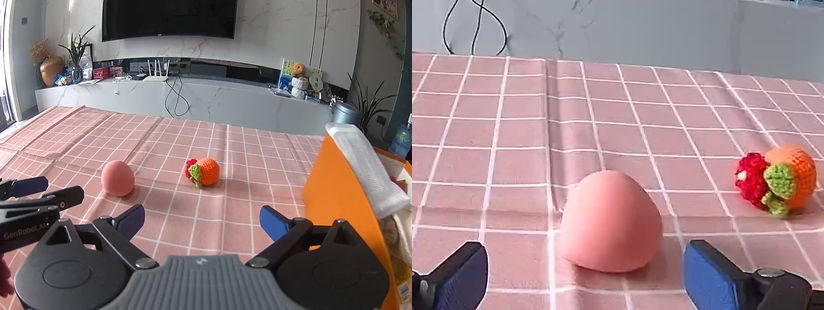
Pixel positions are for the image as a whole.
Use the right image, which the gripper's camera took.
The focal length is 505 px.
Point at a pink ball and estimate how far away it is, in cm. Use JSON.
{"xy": [612, 221], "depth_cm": 24.6}
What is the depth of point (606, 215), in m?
0.246
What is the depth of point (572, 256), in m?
0.259
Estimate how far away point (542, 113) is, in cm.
42.4
